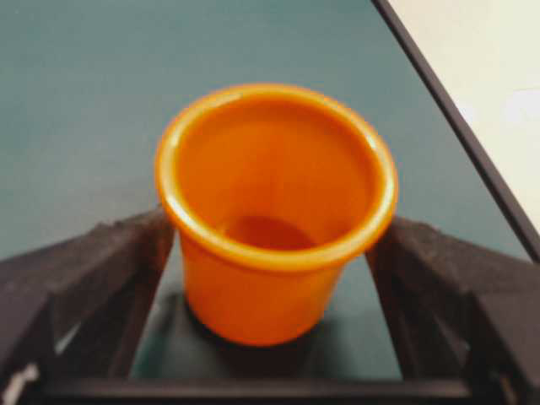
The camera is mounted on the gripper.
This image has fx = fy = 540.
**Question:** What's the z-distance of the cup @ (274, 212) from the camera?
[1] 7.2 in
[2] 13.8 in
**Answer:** 1

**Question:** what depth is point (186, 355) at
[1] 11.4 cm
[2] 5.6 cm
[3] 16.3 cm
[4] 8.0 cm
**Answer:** 3

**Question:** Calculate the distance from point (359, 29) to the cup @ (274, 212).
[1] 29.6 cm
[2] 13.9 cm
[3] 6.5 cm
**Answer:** 2

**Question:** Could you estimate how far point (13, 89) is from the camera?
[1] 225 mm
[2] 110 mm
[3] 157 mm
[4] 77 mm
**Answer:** 1

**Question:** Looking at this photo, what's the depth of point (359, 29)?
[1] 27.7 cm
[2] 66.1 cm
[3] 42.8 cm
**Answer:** 1

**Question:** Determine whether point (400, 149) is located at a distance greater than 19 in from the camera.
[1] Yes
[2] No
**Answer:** 2

